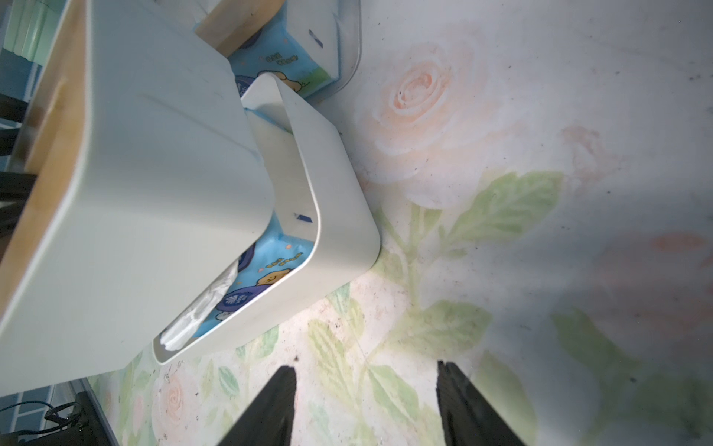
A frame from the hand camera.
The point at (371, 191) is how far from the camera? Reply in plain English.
About 18 centimetres.
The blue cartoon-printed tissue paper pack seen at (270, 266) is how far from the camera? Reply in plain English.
About 14 centimetres.
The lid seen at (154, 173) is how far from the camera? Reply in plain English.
About 7 centimetres.
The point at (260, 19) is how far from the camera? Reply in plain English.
About 15 centimetres.
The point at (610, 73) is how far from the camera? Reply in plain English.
About 12 centimetres.
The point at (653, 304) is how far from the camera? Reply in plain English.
About 10 centimetres.
